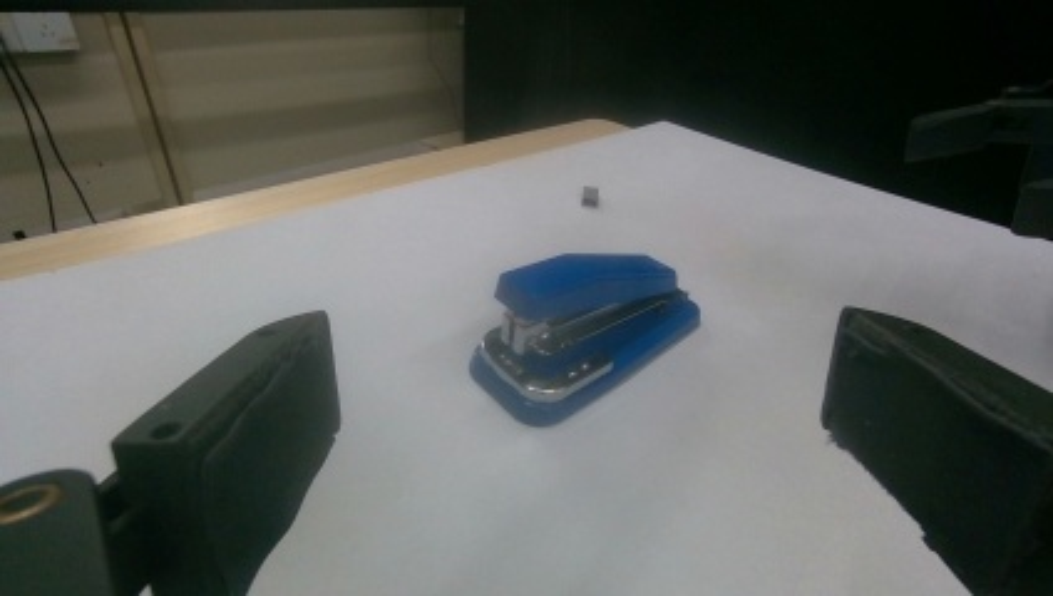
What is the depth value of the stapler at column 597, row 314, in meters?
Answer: 0.267 meters
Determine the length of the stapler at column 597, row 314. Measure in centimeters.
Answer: 11.2 centimeters
